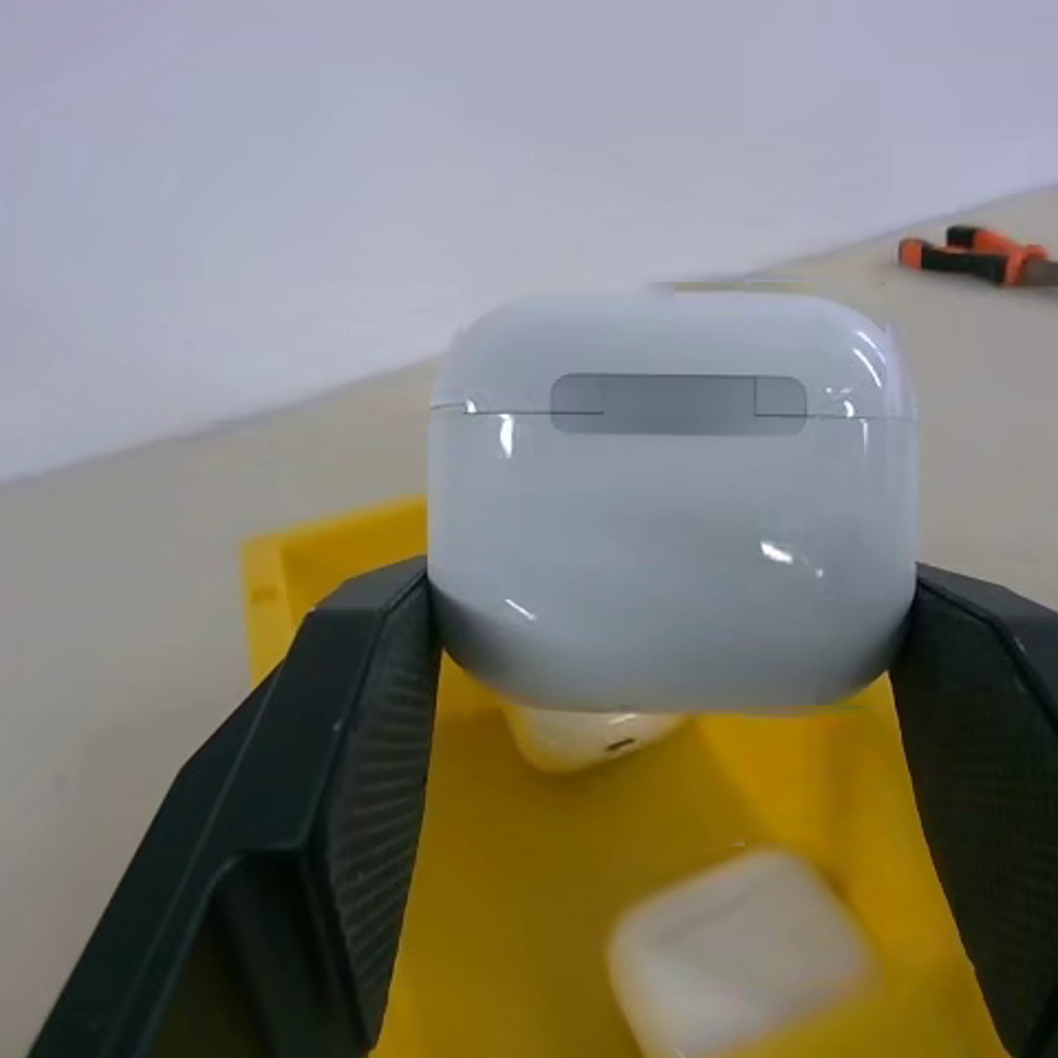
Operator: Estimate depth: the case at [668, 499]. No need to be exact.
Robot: 3 inches
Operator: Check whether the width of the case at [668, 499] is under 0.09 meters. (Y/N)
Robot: Y
